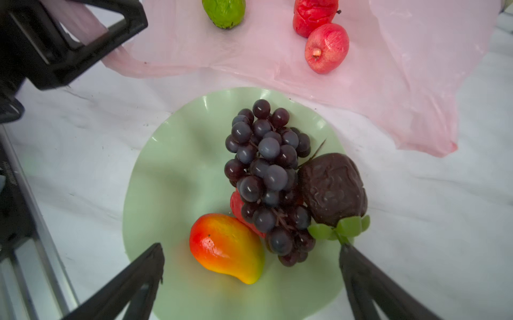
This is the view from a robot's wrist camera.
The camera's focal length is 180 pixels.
Prompt: If the mango at (226, 247) and the maroon fruit at (333, 188) were accidentally swapped, on which side of the mango at (226, 247) would the maroon fruit at (333, 188) then be, left or right? Format: JSON
Response: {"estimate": "left"}

Prompt: Which side of the mango at (226, 247), left or right from the camera's view, can a gripper come in from sideways with no risk of bumping the maroon fruit at (333, 188)? Format: JSON
Response: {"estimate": "left"}

Prompt: Which appears later when sweeping across the photo from right to left, the apple at (327, 47) or the green fruit at (223, 12)? Format: JSON
Response: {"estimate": "the green fruit"}

